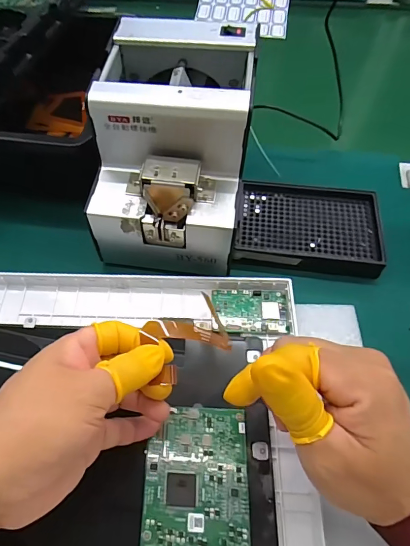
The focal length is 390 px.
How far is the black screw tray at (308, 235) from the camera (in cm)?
39.1
